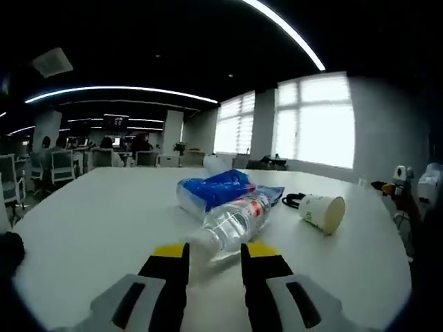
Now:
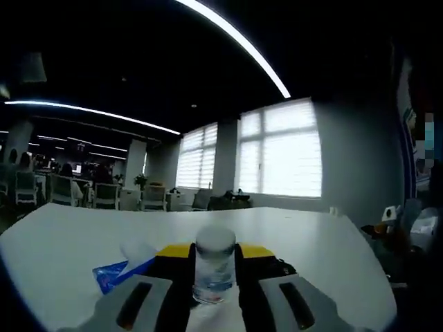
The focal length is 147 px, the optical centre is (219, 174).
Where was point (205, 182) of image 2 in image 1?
[244, 147]
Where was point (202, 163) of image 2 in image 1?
[240, 130]
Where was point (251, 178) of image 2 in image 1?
[288, 145]
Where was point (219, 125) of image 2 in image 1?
[257, 93]
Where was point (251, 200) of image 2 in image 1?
[287, 165]
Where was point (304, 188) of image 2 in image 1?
[337, 157]
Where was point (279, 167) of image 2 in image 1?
[315, 137]
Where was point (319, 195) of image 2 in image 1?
[350, 166]
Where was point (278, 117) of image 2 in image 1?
[314, 88]
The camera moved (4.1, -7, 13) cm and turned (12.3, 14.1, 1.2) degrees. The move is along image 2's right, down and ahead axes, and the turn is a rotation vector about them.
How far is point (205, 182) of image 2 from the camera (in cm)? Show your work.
Match in image 1: (244, 147)
Lens distortion: small
Without the rotation = (244, 147) rotated by (-12.3, -14.1, -1.2) degrees = (207, 179)
Parallax in y = 179 − 182 = -3 px, too small to triangulate
Depth ≈ 401.6 cm
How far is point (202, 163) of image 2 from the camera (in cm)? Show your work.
Match in image 1: (240, 130)
Lens distortion: small
Without the rotation = (240, 130) rotated by (-12.3, -14.1, -1.2) degrees = (203, 163)
Parallax in x = 203 − 202 = 1 px, too small to triangulate
Depth ≈ 425.4 cm
